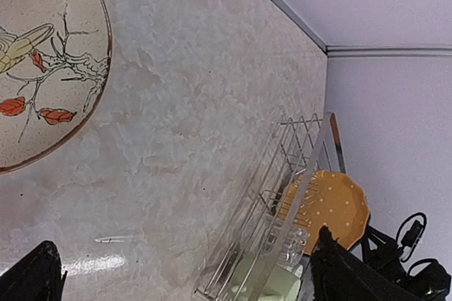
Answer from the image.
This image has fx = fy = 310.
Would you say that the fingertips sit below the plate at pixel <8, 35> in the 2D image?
yes
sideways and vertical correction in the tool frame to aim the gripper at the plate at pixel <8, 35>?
left by 136 millimetres, then up by 44 millimetres
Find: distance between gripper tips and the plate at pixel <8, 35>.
208 millimetres
